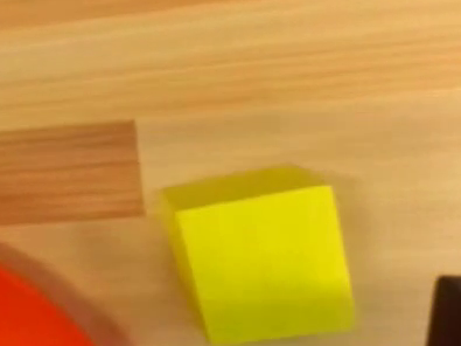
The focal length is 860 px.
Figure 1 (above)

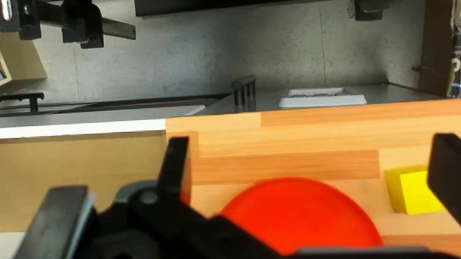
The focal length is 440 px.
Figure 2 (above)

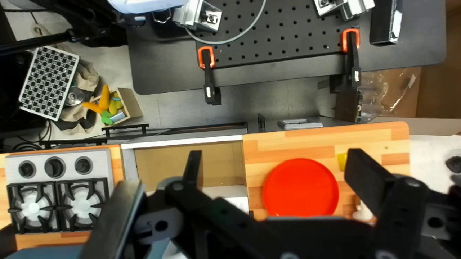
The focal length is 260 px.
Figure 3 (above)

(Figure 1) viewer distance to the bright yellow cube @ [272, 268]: 9.1 inches
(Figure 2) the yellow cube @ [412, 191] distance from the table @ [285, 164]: 5.0 inches
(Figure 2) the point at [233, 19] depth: 42.6 inches
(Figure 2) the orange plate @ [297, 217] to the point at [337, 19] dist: 27.8 inches
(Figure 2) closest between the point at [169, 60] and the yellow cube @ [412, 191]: the yellow cube @ [412, 191]
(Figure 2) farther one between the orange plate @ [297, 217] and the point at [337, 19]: the point at [337, 19]
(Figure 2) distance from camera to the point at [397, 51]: 41.2 inches
